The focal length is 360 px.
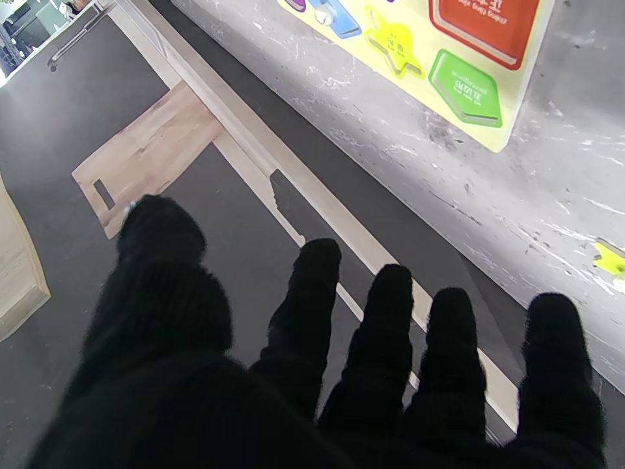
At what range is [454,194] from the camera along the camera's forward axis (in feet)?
0.940

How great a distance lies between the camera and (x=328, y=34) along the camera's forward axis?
0.246m

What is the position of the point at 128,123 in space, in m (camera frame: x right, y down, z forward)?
(-0.330, -0.200, 0.645)

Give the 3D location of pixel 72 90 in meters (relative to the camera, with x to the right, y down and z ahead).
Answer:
(-0.466, -0.279, 0.697)

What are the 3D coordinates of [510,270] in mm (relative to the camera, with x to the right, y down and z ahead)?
(179, 32, 314)

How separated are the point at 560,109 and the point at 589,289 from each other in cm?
15.3

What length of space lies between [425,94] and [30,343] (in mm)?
670

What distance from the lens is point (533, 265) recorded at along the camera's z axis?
27.2 cm

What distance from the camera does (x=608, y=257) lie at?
0.190m

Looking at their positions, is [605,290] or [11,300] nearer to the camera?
[605,290]

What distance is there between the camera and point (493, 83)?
158 millimetres

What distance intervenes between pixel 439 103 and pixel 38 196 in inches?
28.07

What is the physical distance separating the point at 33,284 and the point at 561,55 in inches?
28.60

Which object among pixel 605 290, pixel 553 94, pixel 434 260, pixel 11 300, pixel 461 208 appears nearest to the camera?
pixel 553 94

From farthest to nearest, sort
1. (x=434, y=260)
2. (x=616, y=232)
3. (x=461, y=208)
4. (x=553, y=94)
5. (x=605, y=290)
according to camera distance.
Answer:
(x=434, y=260) → (x=461, y=208) → (x=605, y=290) → (x=616, y=232) → (x=553, y=94)

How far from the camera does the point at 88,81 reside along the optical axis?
2.281ft

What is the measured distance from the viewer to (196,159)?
60.1 centimetres

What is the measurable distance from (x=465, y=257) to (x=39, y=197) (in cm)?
71.0

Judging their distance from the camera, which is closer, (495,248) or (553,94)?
(553,94)

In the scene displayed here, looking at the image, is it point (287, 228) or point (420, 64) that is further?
point (287, 228)

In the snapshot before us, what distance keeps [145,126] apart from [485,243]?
58.5 cm

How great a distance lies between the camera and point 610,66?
112 mm

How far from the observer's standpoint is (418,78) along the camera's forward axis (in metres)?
0.202
